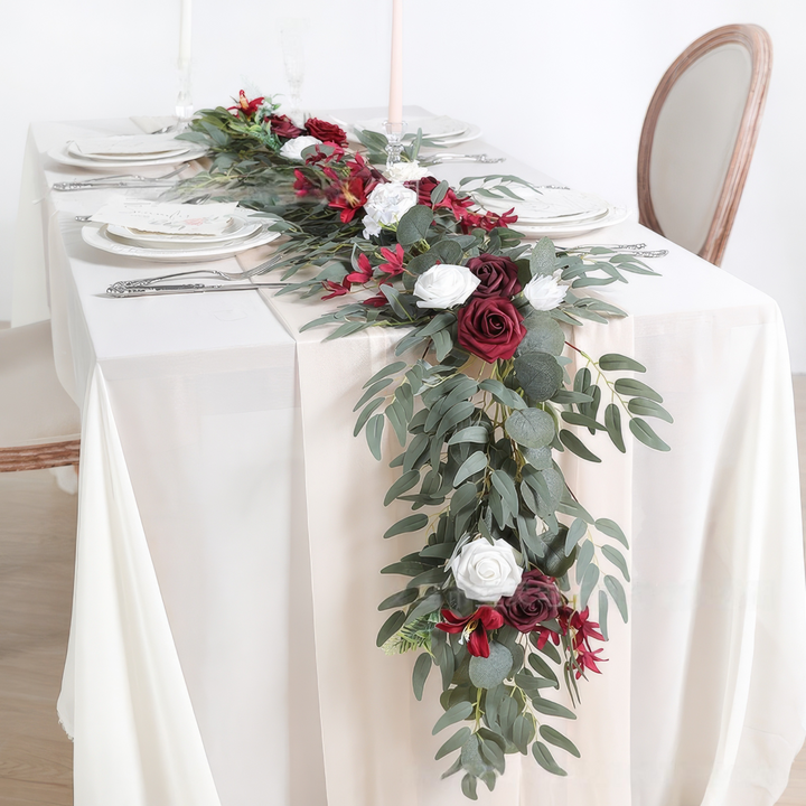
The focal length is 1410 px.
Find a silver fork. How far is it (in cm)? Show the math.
Location: (196, 273)
Endpoints: (106, 289), (279, 262)
Size in the image = √((279 - 106)² + (289 - 262)²) = 175 px
Real size ≈ 22.1 cm
Distance from the camera = focal length · real size / size in the image = 1410 · 22.1 / 175 = 178.1 cm
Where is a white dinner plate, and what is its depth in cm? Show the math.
Location: (174, 254)
Endpoints: (84, 241), (279, 236)
Size in the image = √((279 - 84)² + (241 - 236)²) = 195 px
Real size ≈ 26.0 cm
Distance from the camera = focal length · real size / size in the image = 1410 · 26.0 / 195 = 188.0 cm
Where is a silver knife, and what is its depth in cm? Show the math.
Location: (183, 288)
Endpoints: (104, 294), (286, 283)
Size in the image = √((286 - 104)² + (294 - 283)²) = 182 px
Real size ≈ 22.9 cm
Distance from the camera = focal length · real size / size in the image = 1410 · 22.9 / 182 = 177.4 cm
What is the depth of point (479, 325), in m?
1.584
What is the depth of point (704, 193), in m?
2.497
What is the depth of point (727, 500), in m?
1.837
